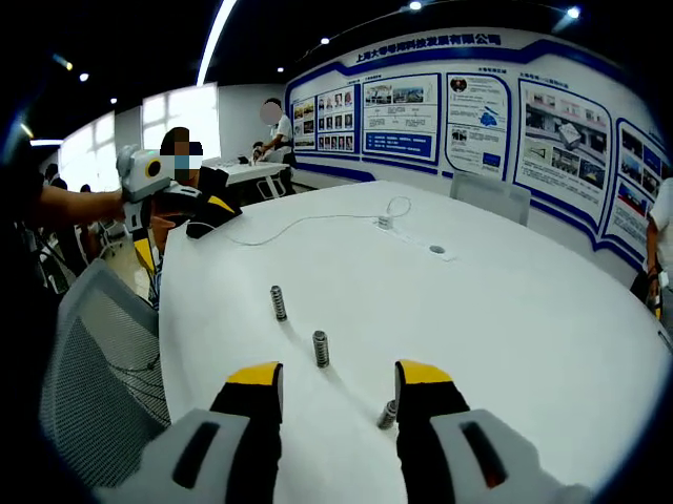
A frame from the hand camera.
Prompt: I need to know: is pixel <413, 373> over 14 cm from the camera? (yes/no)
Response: No

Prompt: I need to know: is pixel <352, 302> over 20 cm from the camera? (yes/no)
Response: Yes

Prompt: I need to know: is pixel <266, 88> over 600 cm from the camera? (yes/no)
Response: No

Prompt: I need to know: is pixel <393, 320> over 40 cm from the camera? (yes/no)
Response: No

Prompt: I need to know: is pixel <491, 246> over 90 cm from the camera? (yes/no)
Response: No

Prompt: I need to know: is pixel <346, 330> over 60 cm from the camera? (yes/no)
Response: No

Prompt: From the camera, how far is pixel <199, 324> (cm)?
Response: 29.3 cm

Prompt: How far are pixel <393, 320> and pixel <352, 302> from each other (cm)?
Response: 7.2 cm

